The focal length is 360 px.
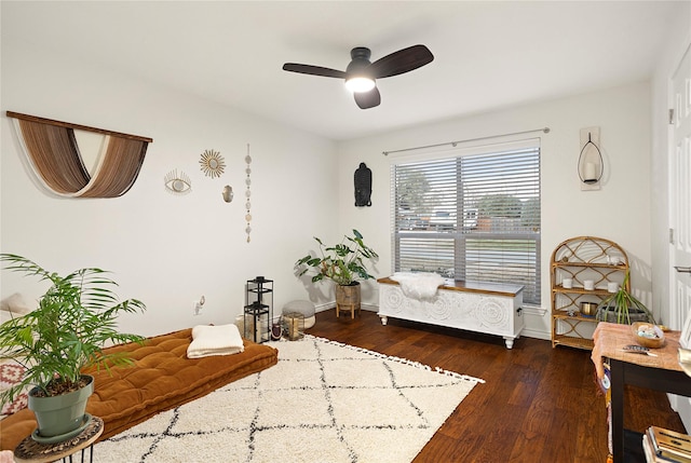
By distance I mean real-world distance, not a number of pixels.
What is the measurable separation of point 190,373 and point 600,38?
12.3ft

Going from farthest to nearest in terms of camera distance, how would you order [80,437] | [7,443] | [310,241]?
[310,241] > [7,443] > [80,437]

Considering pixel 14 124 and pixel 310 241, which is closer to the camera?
pixel 14 124

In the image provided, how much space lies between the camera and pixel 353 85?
267 centimetres

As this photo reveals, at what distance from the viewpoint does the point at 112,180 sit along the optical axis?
304 centimetres

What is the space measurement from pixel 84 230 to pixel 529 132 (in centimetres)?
436

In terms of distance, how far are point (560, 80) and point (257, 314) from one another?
3646mm

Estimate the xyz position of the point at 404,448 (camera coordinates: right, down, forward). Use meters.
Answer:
(0.32, 1.20, 1.98)

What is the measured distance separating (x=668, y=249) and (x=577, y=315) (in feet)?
4.02

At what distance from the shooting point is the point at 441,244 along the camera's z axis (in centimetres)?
466

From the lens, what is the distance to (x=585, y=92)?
3.54 meters

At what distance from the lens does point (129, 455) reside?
1.90 meters

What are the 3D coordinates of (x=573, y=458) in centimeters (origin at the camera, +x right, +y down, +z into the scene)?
(120, 119, 189)

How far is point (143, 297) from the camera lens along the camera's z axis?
10.7 ft

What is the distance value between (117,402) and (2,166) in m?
1.84

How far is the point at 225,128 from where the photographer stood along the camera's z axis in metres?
3.95

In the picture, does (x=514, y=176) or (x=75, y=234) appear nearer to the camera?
(x=75, y=234)

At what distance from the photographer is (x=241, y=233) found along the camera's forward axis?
412 centimetres

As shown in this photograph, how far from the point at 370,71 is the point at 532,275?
2913 millimetres

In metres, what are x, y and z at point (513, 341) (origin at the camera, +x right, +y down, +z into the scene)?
(1.69, 1.11, 3.62)

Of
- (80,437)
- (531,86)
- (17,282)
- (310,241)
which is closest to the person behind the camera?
(80,437)

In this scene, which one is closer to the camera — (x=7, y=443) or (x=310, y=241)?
(x=7, y=443)

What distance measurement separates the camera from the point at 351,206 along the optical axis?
17.9 ft
